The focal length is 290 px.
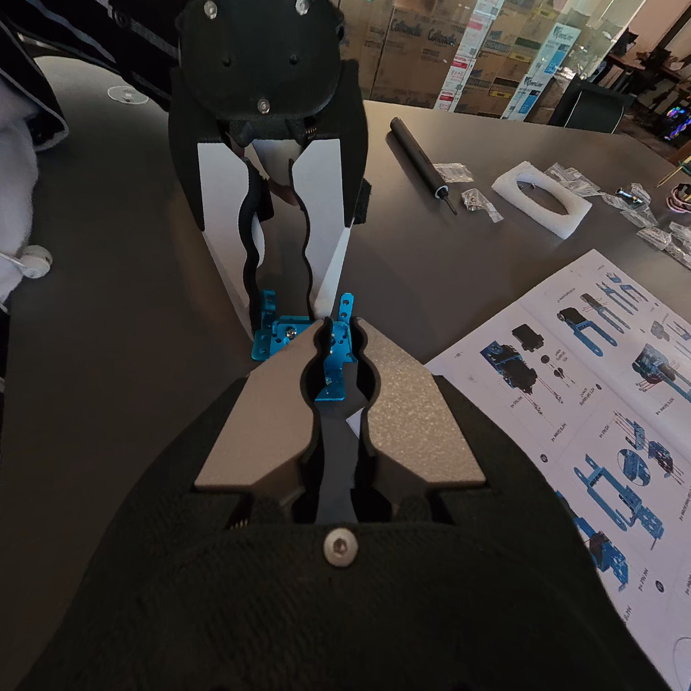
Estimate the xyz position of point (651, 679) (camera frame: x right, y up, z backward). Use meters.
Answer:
(0.042, -0.046, -0.040)

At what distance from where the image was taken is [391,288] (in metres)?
0.241

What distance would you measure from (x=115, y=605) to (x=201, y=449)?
1.17 inches

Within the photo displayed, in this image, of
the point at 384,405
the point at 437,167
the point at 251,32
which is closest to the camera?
the point at 384,405

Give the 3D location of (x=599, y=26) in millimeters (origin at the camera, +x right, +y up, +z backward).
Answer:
(2440, 3066, -2786)

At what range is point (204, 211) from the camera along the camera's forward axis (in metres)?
0.147

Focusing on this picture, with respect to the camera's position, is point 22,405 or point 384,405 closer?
point 384,405

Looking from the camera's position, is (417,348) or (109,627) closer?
(109,627)

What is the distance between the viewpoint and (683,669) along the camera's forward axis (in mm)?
148

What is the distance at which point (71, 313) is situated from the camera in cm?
16.4

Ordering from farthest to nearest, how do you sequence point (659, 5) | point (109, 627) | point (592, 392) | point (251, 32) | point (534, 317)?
1. point (659, 5)
2. point (534, 317)
3. point (592, 392)
4. point (251, 32)
5. point (109, 627)

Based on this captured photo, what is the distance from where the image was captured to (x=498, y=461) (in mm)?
69

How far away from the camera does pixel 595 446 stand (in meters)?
0.207

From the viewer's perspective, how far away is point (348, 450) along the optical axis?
164mm

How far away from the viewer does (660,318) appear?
326 millimetres

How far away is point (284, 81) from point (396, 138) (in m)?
0.316

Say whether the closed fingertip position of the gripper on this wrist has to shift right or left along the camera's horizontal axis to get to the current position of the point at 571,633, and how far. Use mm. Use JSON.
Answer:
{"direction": "right", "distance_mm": 34}

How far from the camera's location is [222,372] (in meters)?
0.168

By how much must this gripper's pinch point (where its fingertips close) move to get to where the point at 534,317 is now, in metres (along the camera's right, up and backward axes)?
(0.174, 0.012, -0.112)

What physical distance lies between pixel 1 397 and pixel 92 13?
24.1 cm

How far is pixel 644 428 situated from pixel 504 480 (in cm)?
25.8

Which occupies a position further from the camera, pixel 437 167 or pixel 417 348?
pixel 437 167

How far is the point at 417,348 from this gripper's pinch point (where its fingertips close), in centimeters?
8.4

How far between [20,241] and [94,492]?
14.9 centimetres

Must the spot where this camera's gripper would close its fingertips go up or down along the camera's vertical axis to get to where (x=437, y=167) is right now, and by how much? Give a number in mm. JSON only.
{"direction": "up", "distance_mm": 217}

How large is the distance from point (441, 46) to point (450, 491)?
11.355 ft

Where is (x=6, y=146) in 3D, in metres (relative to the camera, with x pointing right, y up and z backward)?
(-0.197, 0.116, -0.169)
